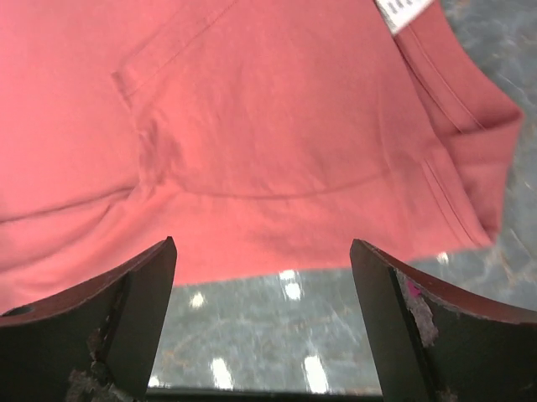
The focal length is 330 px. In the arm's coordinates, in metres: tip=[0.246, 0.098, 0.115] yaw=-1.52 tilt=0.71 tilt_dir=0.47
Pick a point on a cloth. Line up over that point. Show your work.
Cloth: pixel (267, 133)
Where the gripper would land: (309, 200)
Offset right in the image ≈ -0.033 m
Offset up in the image ≈ 0.049 m
Image right, in the arm's axes = (cos(yaw), sin(yaw)) = (cos(-1.52), sin(-1.52)) = (0.051, -0.999)
Image up, in the arm's axes = (-sin(yaw), cos(yaw)) = (0.999, 0.051)
Move = offset right × image right + offset up × image up = -0.033 × (0.051, -0.999) + 0.049 × (0.999, 0.051) = (0.047, 0.035) m
Goal = tip + move = (0.246, 0.098) + (0.047, 0.035) = (0.293, 0.133) m
Distance to move = √(0.047² + 0.035²) = 0.059 m
Lined up before the move (within 0.02 m)? 0.059 ≥ 0.02, so no
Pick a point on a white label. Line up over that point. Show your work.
White label: pixel (399, 12)
Where the gripper would land: (309, 200)
Offset right in the image ≈ 0.053 m
Offset up in the image ≈ 0.120 m
Image right, in the arm's axes = (cos(yaw), sin(yaw)) = (cos(-1.52), sin(-1.52)) = (0.051, -0.999)
Image up, in the arm's axes = (-sin(yaw), cos(yaw)) = (0.999, 0.051)
Move = offset right × image right + offset up × image up = 0.053 × (0.051, -0.999) + 0.120 × (0.999, 0.051) = (0.123, -0.047) m
Goal = tip + move = (0.246, 0.098) + (0.123, -0.047) = (0.369, 0.051) m
Distance to move = √(0.123² + (-0.047)²) = 0.132 m
Lined up before the move (within 0.02 m)? 0.132 ≥ 0.02, so no
